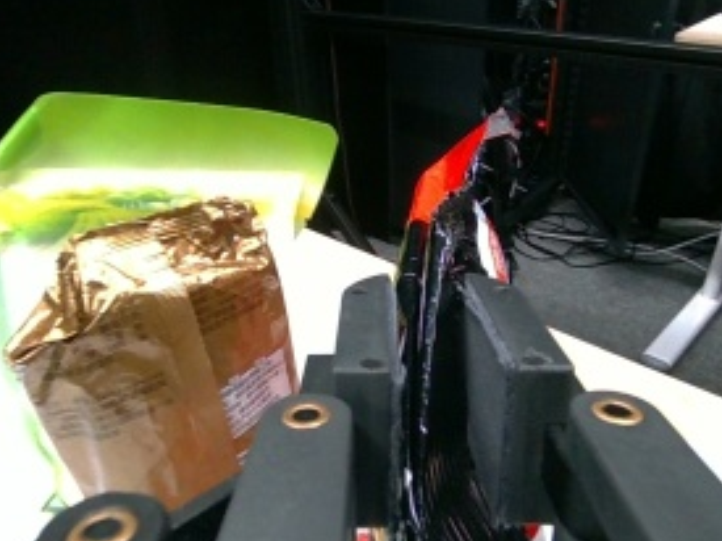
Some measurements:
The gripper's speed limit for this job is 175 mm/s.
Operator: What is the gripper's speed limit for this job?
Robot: 175 mm/s
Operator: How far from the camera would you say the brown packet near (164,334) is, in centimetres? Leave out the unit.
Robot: 17.9
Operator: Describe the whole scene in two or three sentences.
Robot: A dark gripper holds a shiny black and red item over a pale tabletop. To the left, a brown foil packet stands in front of a bright green, see-through container. The background is dark, with black equipment and loose cables on a grey floor.
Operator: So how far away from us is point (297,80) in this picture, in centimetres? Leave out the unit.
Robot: 141.4
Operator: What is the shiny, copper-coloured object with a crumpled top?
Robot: A foil packet
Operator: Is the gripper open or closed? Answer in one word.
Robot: Closed
